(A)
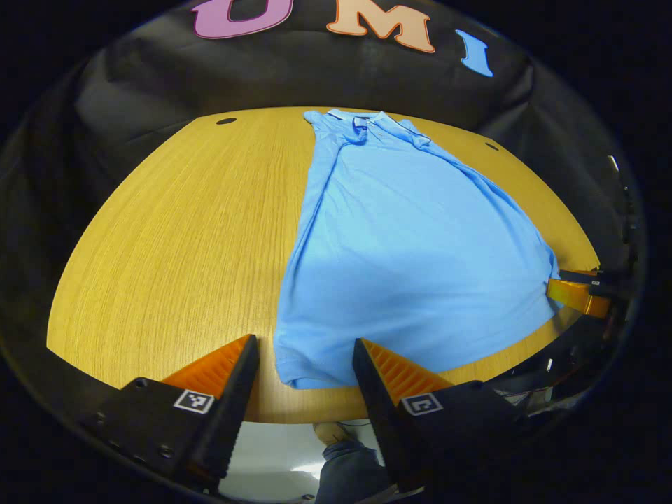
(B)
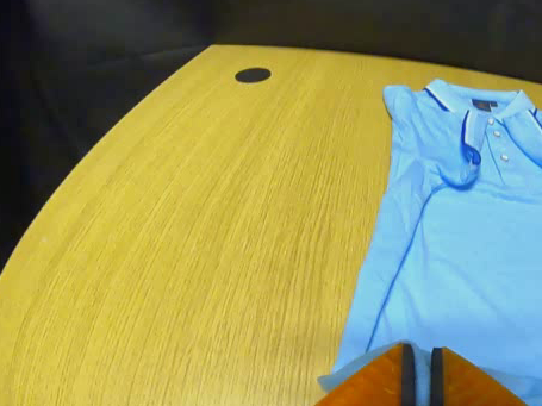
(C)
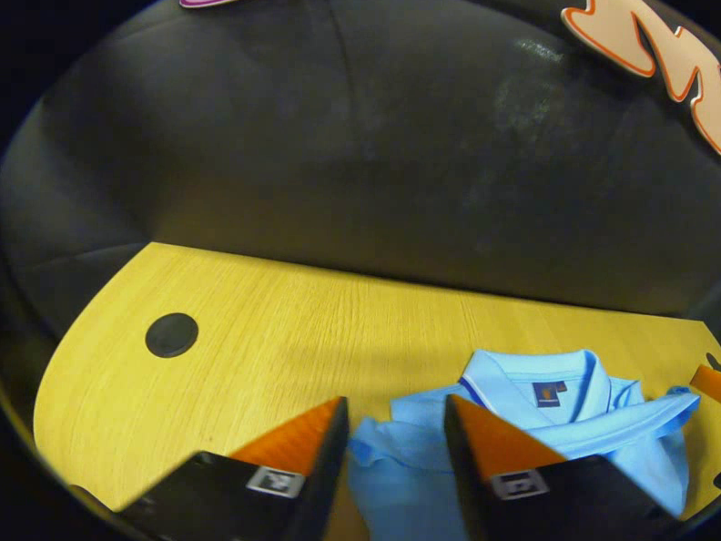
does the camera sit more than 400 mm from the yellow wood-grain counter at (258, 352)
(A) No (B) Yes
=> (A)
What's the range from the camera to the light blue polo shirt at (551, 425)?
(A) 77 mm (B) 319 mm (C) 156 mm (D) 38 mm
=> (C)
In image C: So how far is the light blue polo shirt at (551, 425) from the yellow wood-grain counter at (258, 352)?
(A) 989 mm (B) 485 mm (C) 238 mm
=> (C)
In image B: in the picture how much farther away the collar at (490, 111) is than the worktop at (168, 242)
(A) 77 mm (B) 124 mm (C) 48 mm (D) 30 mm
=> (B)
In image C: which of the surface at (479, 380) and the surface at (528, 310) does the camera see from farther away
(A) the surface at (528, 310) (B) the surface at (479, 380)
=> (A)
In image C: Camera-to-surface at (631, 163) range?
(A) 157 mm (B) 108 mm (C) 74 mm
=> (A)
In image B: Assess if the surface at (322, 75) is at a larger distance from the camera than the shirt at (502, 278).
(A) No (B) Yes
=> (B)
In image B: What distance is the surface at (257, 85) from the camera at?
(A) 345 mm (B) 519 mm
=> (B)
